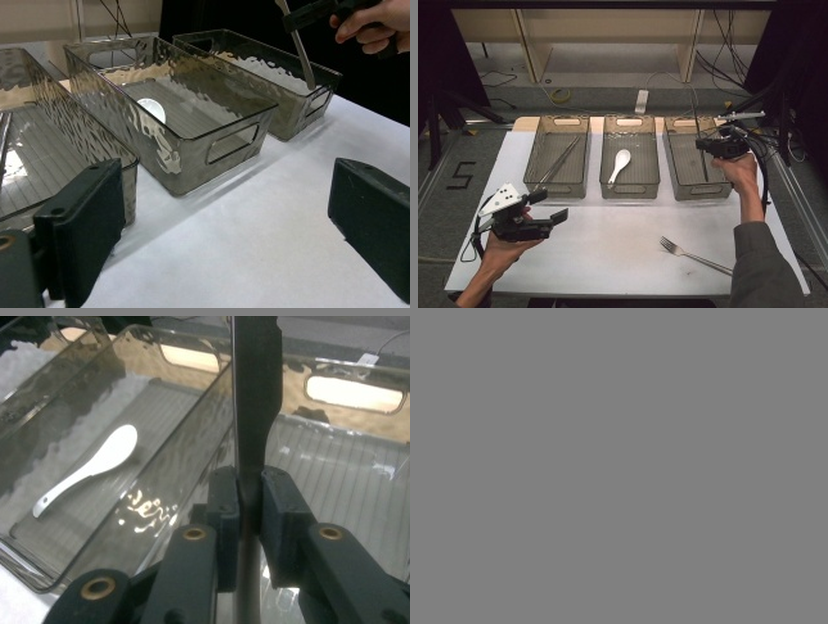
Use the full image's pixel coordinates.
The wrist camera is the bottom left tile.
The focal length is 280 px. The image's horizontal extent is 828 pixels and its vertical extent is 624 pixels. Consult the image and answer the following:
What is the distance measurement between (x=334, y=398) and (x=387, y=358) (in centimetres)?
127.4

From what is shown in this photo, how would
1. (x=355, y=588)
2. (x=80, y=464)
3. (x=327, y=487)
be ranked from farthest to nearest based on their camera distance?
(x=80, y=464), (x=327, y=487), (x=355, y=588)

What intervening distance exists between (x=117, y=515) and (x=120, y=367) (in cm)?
21.7

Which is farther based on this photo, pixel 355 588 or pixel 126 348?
pixel 126 348

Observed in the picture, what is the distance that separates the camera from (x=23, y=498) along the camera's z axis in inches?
11.66

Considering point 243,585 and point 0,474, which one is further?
point 0,474

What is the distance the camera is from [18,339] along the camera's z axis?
422 mm

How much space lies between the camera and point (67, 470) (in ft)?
1.073

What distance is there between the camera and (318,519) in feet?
0.770

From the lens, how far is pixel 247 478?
82mm

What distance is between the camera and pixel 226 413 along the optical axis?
28.7 cm

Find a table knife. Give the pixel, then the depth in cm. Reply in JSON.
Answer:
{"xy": [256, 393], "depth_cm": 8.0}

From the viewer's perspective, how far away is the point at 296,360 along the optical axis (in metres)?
0.247

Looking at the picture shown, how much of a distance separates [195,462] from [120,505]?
0.093 meters

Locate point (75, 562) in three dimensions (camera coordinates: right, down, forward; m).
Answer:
(-0.080, 0.057, 0.177)

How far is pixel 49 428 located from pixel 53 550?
0.122 metres

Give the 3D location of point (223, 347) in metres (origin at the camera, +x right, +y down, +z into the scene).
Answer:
(0.020, -0.127, 0.287)

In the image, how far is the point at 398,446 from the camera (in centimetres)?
25.7
